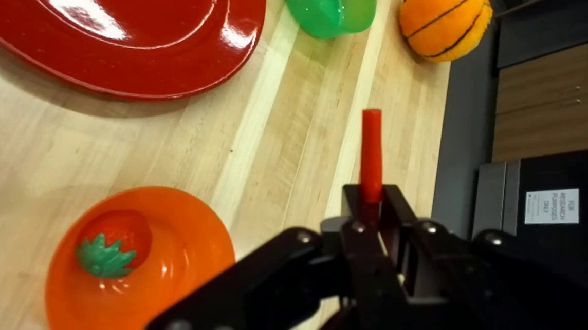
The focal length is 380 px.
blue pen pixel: No blue pen visible.
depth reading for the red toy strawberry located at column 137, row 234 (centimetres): 24.1
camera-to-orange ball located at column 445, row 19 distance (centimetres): 48.6
